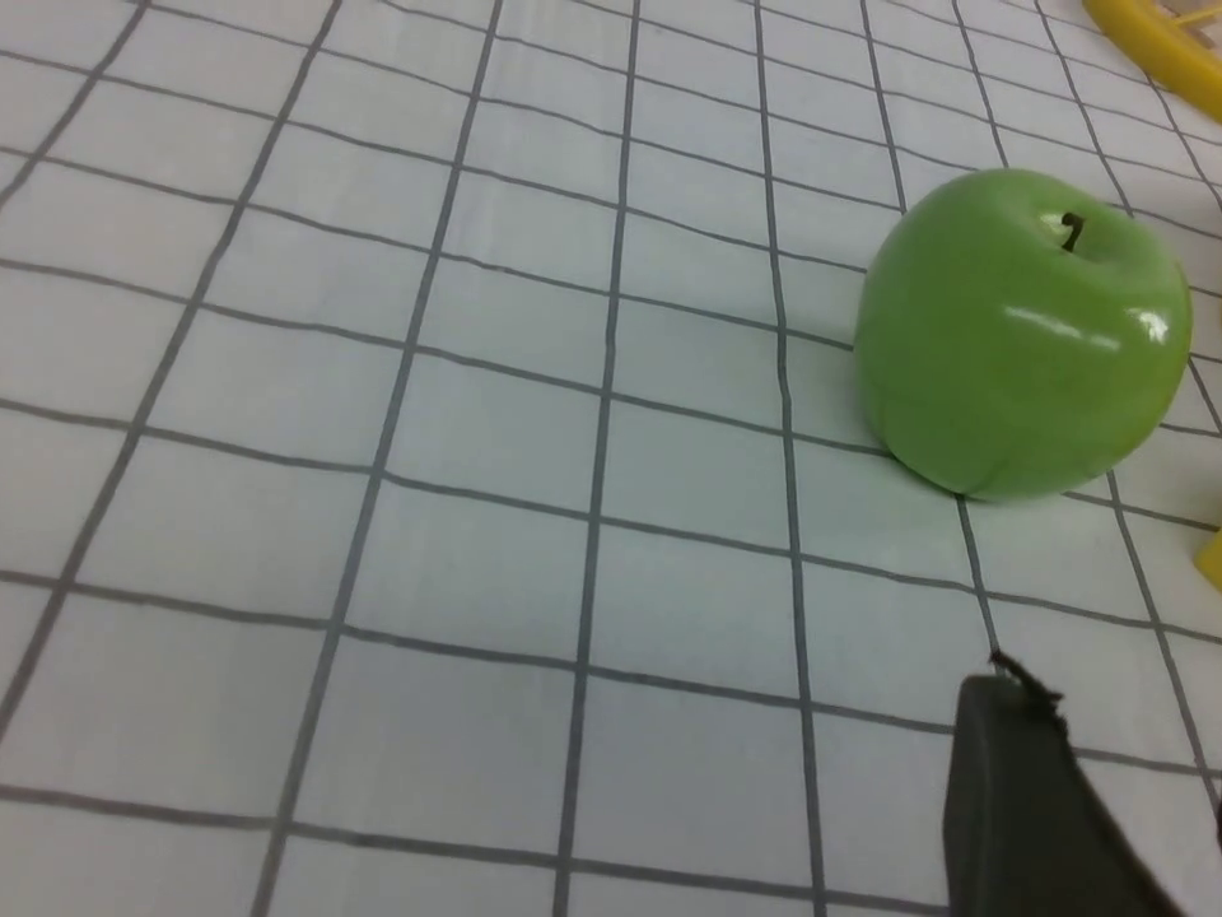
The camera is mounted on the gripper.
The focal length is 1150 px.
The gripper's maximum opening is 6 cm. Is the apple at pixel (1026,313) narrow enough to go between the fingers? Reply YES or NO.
NO

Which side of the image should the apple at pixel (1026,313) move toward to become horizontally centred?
left

